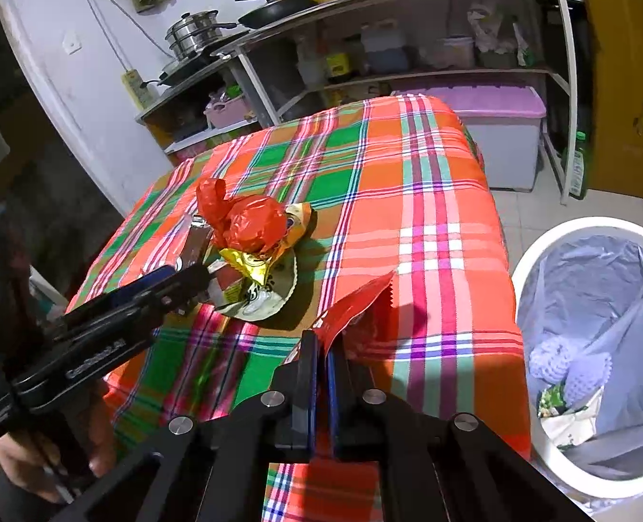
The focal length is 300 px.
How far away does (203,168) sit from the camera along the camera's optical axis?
1.563 feet

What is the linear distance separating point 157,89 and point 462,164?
154.4 cm

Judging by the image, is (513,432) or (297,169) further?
(297,169)

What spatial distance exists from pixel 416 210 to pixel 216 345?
0.587ft

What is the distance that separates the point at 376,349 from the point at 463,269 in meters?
0.071

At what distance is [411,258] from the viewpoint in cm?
18.5

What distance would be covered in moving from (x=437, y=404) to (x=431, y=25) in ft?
4.120

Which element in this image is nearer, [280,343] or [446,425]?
[446,425]

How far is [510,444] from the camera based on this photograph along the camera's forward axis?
96 mm

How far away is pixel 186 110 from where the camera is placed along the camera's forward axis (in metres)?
1.188

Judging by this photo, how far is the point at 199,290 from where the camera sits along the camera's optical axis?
173 millimetres

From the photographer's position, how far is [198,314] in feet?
0.743

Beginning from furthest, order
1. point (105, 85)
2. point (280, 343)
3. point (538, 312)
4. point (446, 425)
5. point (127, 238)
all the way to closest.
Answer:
1. point (105, 85)
2. point (127, 238)
3. point (538, 312)
4. point (280, 343)
5. point (446, 425)

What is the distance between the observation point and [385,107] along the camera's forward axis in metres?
0.362

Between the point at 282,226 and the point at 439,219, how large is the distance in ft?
0.361

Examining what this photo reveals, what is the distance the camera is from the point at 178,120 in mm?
1237

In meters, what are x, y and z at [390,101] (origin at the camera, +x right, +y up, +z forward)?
(0.100, 0.230, 0.371)

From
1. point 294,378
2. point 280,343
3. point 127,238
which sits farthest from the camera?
point 127,238

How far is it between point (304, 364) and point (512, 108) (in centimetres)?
90.9

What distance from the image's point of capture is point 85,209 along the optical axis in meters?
2.066

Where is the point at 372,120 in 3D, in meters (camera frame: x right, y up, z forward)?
(0.067, 0.183, 0.350)

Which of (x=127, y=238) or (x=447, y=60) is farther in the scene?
(x=447, y=60)

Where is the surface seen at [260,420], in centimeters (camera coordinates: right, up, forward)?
(-1.6, -4.2, 6.8)
